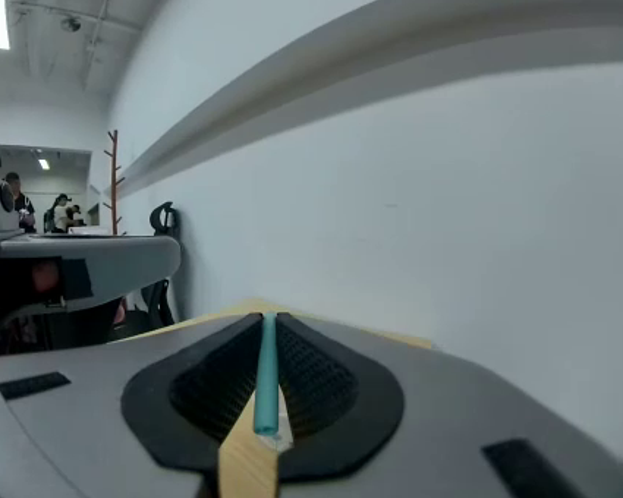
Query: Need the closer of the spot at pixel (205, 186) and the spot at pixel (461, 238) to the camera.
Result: I'd say the spot at pixel (461, 238).
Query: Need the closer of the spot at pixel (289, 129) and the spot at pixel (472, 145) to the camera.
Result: I'd say the spot at pixel (472, 145).
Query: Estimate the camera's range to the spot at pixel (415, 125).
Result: It's about 45.7 centimeters away.
